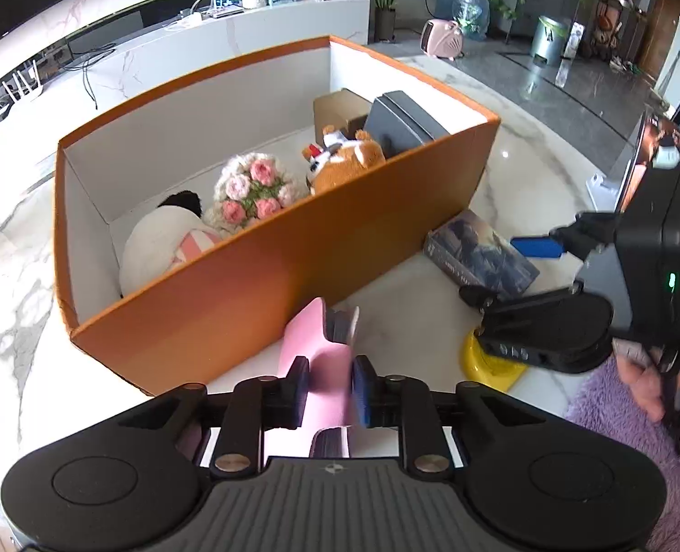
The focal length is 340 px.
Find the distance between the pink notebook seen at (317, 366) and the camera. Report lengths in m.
0.133 m

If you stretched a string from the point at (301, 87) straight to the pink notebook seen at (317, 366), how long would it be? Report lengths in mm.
292 mm

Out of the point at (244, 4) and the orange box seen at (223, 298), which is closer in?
the orange box seen at (223, 298)

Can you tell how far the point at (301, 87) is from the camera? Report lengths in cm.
31.3 cm

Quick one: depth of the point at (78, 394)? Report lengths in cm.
18.9 cm

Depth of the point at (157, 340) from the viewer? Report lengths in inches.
5.6 in

